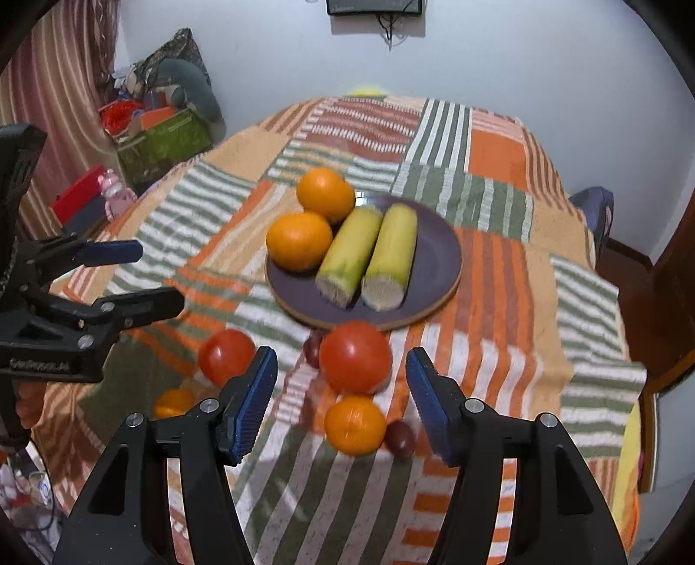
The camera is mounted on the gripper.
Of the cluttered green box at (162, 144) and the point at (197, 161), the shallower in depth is the point at (197, 161).
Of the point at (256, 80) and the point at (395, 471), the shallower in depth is the point at (395, 471).
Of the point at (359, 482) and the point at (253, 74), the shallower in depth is the point at (359, 482).
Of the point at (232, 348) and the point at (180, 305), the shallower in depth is the point at (180, 305).
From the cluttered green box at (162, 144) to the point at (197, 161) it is 1.08 meters.
